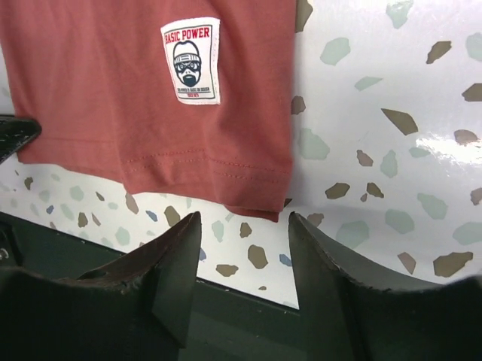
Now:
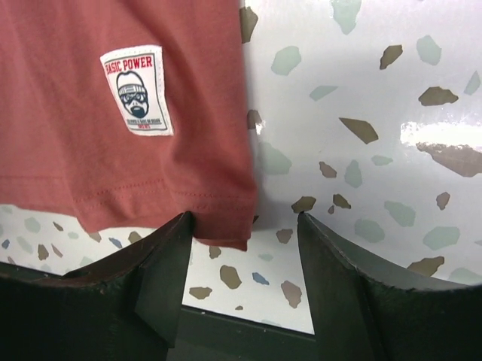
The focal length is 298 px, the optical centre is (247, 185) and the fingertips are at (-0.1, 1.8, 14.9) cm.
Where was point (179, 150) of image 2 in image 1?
[224, 119]
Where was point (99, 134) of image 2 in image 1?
[150, 101]
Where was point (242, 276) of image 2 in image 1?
[269, 257]
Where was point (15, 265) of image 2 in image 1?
[56, 230]
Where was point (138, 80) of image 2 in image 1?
[194, 50]
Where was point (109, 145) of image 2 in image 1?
[158, 112]
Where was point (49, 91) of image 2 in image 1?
[111, 57]
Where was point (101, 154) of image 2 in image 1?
[150, 120]
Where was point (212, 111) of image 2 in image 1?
[260, 84]
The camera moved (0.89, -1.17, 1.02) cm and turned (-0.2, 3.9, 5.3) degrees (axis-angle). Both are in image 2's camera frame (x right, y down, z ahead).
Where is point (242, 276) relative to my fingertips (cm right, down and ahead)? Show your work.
In image 1: (269, 257)
Lens distortion: small
Without the rotation = (269, 257) rotated by (0.2, -3.9, -5.3) degrees = (255, 254)
Disparity in y = 254 - 276 = -22 px
Pixels from centre = 254 - 185 = 69 px
Depth = (focal length · move down - pixels from centre · move ahead) / disparity = (298 · (-1.17) - 69 · 1.02) / (-22) = (-348.66 - 70.38) / (-22) = -419.04 / (-22) = 19.0 cm
Right of the camera = (x - centre x) · depth / focal length = (242 - 247) · 19.0 / 298 = -0.3 cm
Down from the camera = (y - centre y) · depth / focal length = (276 - 185) · 19.0 / 298 = 5.8 cm
Offset = (right, down, depth) - fingertips = (-0.3, 5.8, 19.0) - (-0.1, 1.8, 14.9) = (-0.2, 4.0, 4.1) cm
Would the fingertips close on that exact spot? no
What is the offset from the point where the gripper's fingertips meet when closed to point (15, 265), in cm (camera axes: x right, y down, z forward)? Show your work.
In image 1: (56, 230)
Lens distortion: small, but the shift is too small to rely on once the turn is undone
Depth by eye ≈ 27.8 cm
Right of the camera ≈ -22.0 cm
Down from the camera ≈ 7.7 cm
Offset = (right, down, depth) - fingertips = (-22.0, 7.7, 27.8) - (-0.1, 1.8, 14.9) = (-21.9, 5.9, 12.9) cm
Would the fingertips close on that exact spot? no
